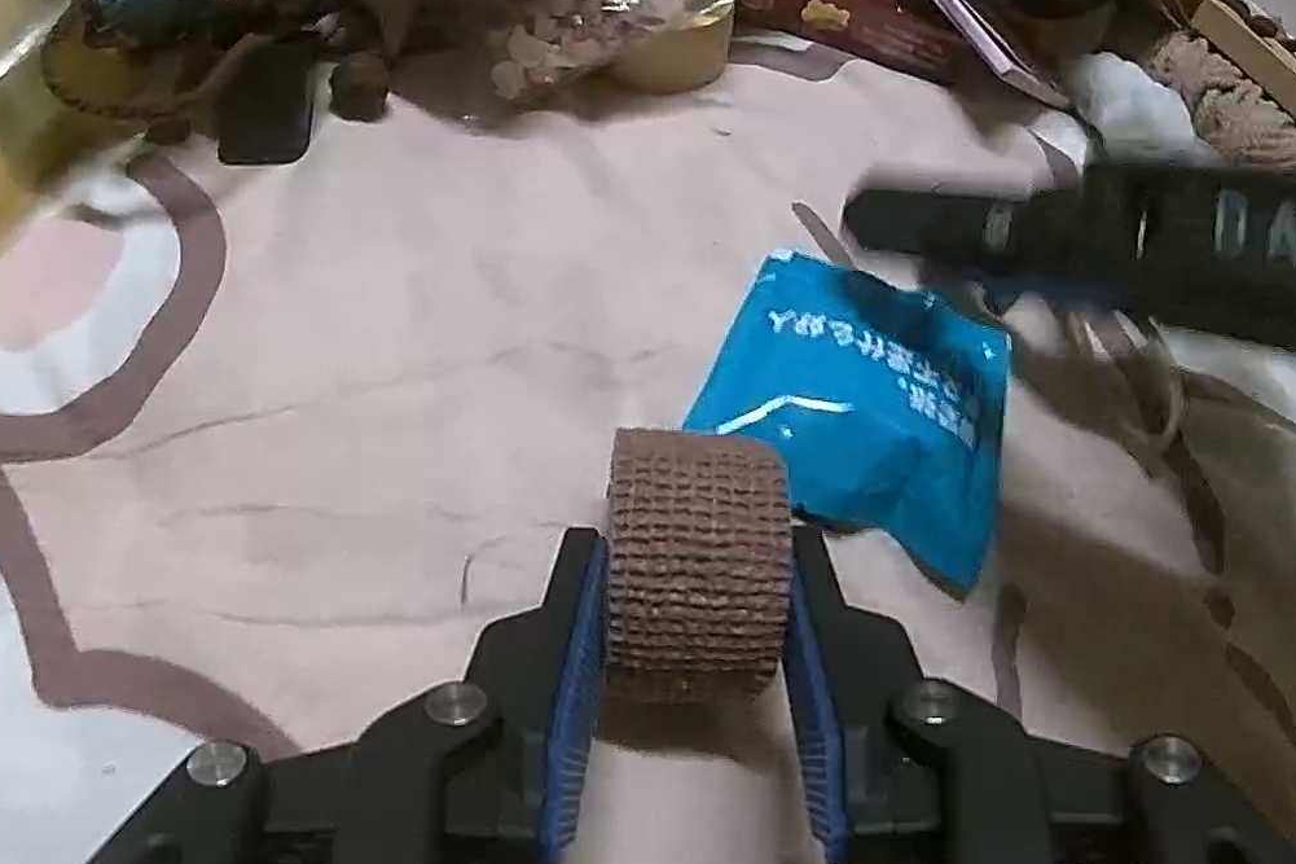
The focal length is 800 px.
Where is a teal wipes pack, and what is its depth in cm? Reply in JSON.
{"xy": [875, 389], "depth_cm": 15.5}
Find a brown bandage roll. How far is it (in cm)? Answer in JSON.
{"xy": [695, 512], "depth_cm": 10.9}
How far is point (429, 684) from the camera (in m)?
0.121
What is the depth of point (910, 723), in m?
0.074
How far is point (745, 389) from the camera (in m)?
0.155
